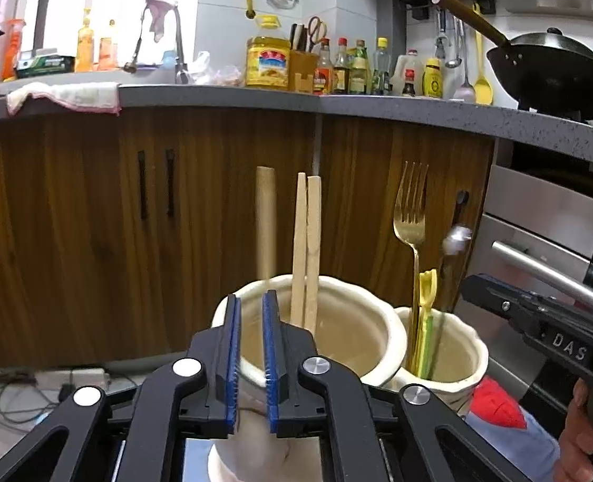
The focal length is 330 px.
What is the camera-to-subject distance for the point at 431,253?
0.548 metres

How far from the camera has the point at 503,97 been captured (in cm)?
81.0

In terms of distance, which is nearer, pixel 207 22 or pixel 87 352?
pixel 87 352

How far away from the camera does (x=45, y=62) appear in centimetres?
77.4

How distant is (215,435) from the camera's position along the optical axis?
6.6 centimetres

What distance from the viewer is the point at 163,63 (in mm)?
978

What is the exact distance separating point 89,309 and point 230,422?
77.7cm

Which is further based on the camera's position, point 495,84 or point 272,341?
point 495,84

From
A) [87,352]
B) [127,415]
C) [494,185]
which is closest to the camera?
[127,415]

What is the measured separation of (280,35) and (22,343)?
1.343 meters

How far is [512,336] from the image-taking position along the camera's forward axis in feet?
1.346

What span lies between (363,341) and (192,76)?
1087 millimetres

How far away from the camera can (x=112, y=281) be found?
67.1 cm

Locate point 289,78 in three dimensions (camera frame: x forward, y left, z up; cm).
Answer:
(109.0, 1.2, 59.5)

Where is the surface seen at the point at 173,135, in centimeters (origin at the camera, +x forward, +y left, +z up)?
(62.8, 25.8, 22.3)

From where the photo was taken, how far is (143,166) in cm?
61.9

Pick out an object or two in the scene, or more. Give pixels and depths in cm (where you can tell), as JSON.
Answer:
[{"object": "cream holder", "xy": [354, 331], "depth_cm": 16.1}, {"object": "blue patterned cloth", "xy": [512, 451]}, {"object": "grey counter", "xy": [411, 111], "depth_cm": 50.3}, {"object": "fork", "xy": [410, 213], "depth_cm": 23.6}]

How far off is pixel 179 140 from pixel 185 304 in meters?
0.413
